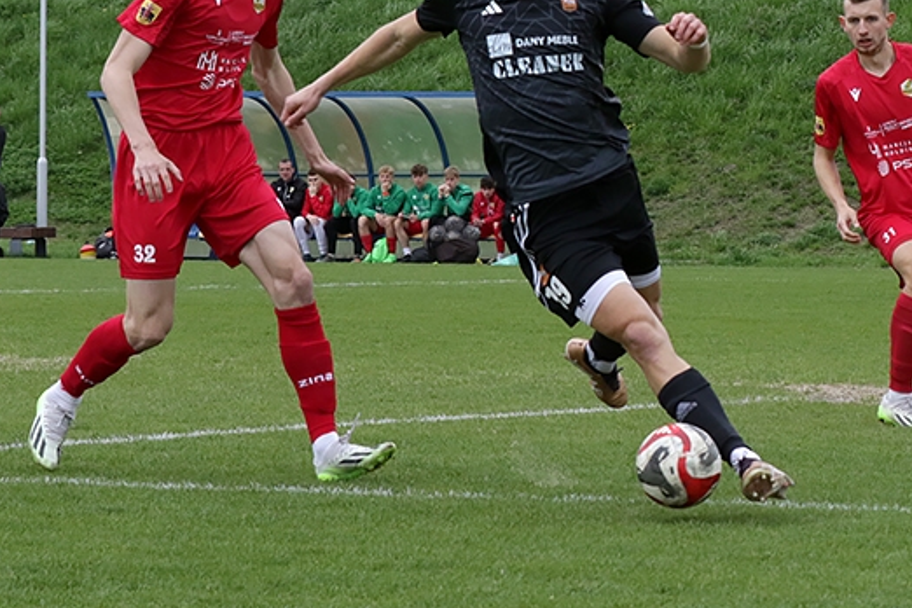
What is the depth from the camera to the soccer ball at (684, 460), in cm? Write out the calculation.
Edge pixels: (635, 465), (722, 465)
Real size across the view ≈ 28.0 cm
Size in the image = 722 - 635 = 87 px
Focal length ≈ 2340 px
Depth = focal length * real size / size in the image = 2340 * 28.0 / 87 = 753.1 cm
